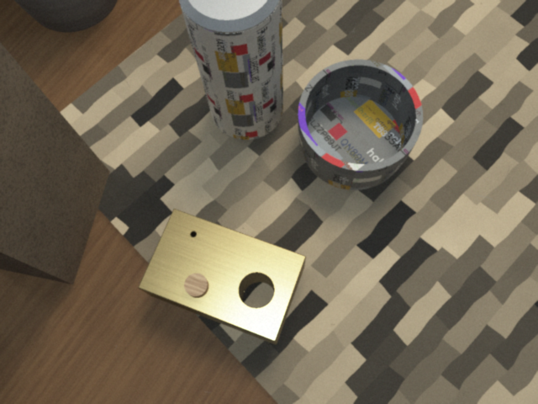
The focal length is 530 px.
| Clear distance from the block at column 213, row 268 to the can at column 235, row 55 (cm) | 7.0 centimetres |
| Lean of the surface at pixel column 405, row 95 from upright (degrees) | 2 deg |
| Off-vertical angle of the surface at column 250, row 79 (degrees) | 0 deg |
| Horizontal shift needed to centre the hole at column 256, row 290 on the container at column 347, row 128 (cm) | 13.1 centimetres |
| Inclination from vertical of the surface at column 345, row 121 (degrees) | 90 deg |
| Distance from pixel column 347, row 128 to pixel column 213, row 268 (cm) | 14.3 centimetres |
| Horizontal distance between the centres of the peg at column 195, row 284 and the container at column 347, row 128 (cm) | 15.0 centimetres |
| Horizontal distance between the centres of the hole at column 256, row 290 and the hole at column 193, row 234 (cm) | 5.3 centimetres |
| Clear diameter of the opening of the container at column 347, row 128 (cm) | 7.1 centimetres |
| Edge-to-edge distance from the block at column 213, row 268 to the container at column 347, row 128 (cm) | 5.9 centimetres |
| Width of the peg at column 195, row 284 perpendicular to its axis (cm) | 1.4 centimetres |
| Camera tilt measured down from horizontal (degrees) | 72 deg |
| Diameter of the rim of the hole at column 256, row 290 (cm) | 2.2 centimetres |
